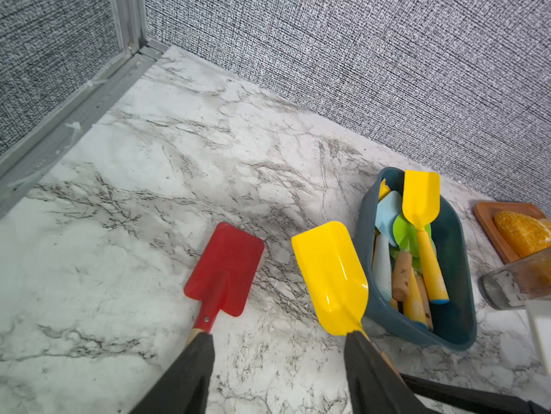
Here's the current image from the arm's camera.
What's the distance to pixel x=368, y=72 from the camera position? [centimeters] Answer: The depth is 45.6 cm.
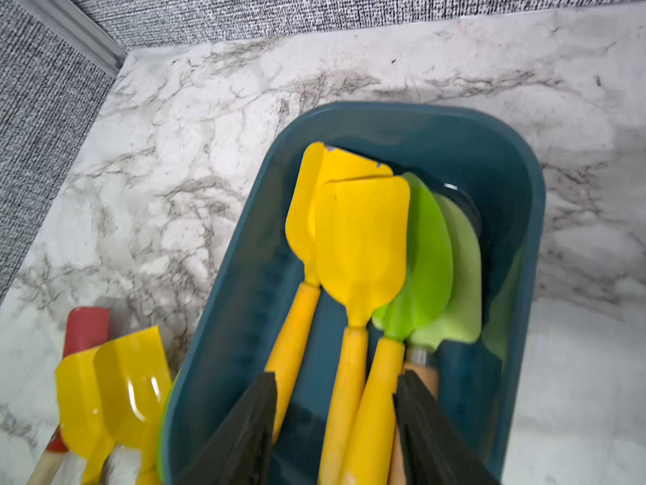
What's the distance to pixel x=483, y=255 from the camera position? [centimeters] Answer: The depth is 17.5 cm.
